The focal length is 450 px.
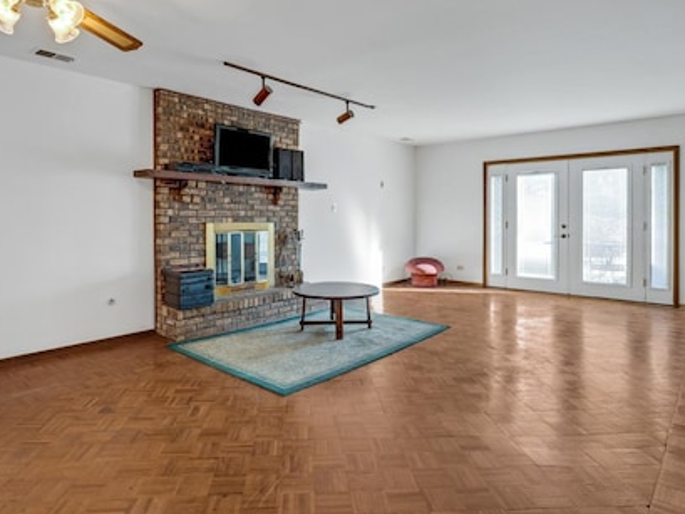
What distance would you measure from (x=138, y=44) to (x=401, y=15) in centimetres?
167

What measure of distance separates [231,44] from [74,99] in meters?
1.78

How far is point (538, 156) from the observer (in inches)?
282

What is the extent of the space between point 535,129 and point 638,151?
1379mm

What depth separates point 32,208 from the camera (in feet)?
12.4

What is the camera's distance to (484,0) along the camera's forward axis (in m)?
2.73

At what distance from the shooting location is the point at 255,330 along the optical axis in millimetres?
4863

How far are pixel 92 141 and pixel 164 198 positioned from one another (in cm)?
85

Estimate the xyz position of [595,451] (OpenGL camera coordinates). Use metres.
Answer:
(1.33, -1.02, -2.49)

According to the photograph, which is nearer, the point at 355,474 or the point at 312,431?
the point at 355,474

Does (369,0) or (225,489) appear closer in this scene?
(225,489)

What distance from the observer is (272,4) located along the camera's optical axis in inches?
106

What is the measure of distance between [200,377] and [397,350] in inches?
69.6

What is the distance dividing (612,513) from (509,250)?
5967mm

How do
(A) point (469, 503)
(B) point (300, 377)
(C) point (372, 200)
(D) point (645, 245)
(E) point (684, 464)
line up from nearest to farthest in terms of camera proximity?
1. (A) point (469, 503)
2. (E) point (684, 464)
3. (B) point (300, 377)
4. (D) point (645, 245)
5. (C) point (372, 200)

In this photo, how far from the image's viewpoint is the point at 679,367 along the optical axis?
3853mm

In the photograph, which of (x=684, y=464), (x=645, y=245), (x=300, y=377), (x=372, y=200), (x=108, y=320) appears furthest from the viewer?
(x=372, y=200)

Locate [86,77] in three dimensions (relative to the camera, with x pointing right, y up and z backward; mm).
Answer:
(-2435, 1702, -4063)

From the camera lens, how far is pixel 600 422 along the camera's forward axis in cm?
282

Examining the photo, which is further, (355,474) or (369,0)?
(369,0)

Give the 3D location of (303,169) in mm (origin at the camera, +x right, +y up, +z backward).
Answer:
(-544, 1209, -6096)

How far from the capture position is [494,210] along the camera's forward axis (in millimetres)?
7734

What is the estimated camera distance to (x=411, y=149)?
27.9 feet
